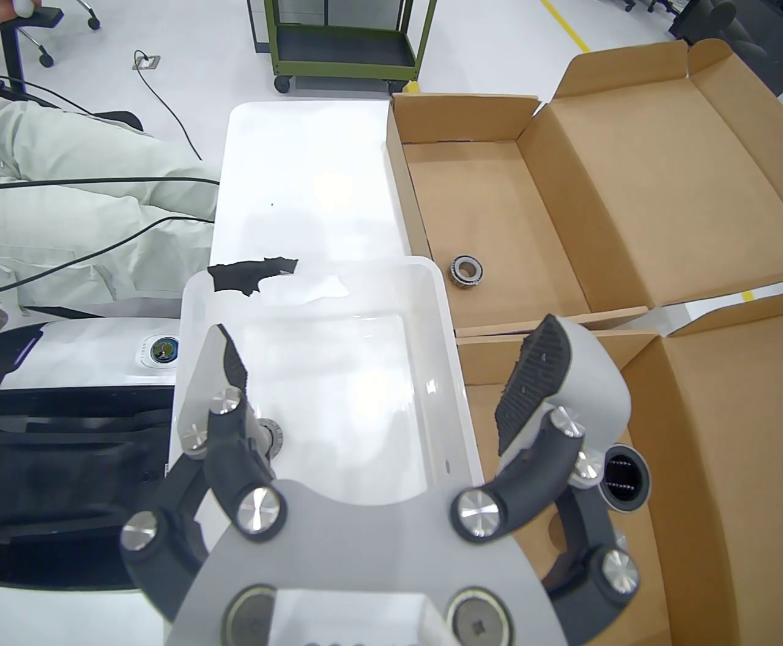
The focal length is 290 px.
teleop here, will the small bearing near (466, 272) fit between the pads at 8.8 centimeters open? yes
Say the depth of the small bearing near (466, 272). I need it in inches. About 13.3 inches from the camera.
